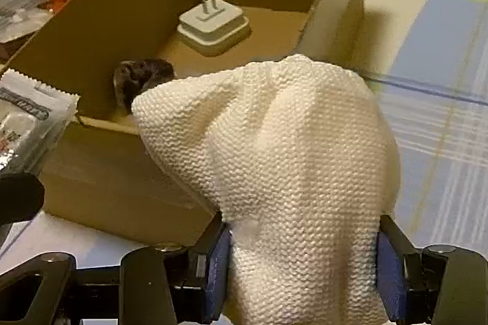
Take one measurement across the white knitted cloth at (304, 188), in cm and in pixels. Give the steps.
True span ≈ 4.8 cm
Edge pixels: (229, 225), (395, 144)
Span in the image = √((395 - 229)² + (225 - 144)²) = 185 px
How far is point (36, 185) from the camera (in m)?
0.179
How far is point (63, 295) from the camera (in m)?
0.076
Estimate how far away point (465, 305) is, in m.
0.075
